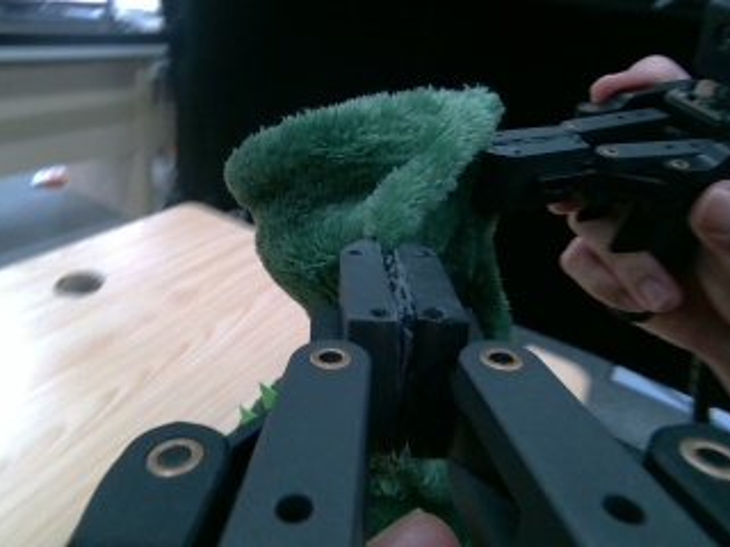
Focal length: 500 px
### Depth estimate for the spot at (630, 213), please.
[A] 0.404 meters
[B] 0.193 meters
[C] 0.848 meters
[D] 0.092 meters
B

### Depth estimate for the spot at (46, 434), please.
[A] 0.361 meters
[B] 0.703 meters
A

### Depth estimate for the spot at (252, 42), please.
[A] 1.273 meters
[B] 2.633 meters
A

